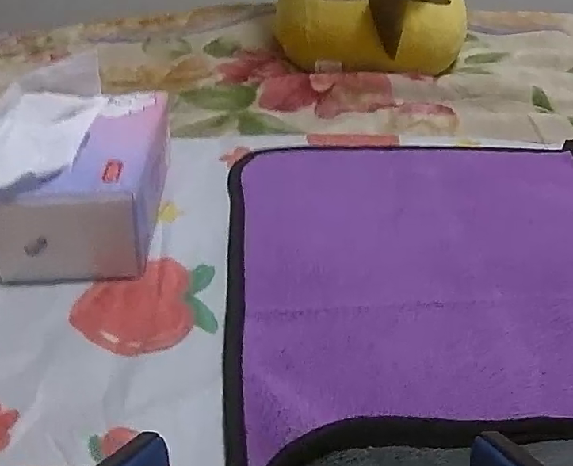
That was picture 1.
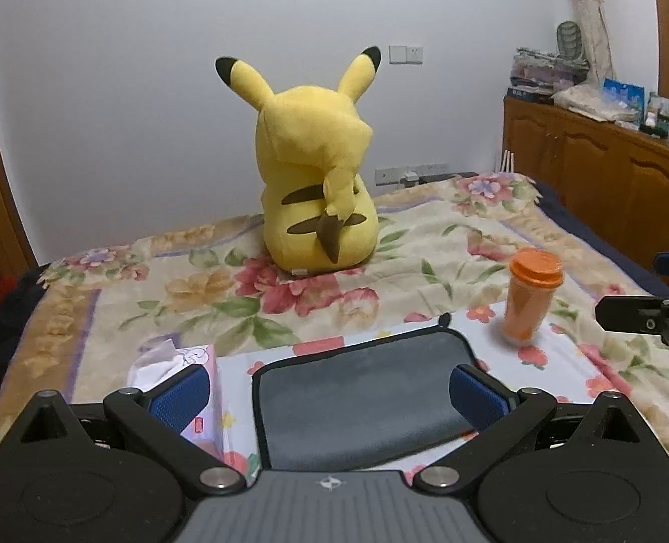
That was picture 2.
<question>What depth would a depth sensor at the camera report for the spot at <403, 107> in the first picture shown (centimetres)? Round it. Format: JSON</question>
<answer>{"value_cm": 57}</answer>
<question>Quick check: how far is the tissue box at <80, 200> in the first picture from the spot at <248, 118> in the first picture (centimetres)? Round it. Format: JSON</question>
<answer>{"value_cm": 28}</answer>
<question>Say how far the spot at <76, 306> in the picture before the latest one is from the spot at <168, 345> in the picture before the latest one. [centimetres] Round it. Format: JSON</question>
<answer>{"value_cm": 6}</answer>
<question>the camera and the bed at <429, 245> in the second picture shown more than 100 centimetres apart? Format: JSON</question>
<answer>{"value": false}</answer>
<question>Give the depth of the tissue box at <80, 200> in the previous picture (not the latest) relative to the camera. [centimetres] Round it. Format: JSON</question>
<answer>{"value_cm": 29}</answer>
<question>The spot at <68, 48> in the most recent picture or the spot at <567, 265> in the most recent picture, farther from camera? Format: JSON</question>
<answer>{"value": "spot at <68, 48> in the most recent picture"}</answer>
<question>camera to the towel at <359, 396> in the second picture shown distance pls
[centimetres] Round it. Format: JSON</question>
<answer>{"value_cm": 43}</answer>
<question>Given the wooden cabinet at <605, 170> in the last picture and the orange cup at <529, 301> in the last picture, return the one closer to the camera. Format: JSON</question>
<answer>{"value": "orange cup"}</answer>
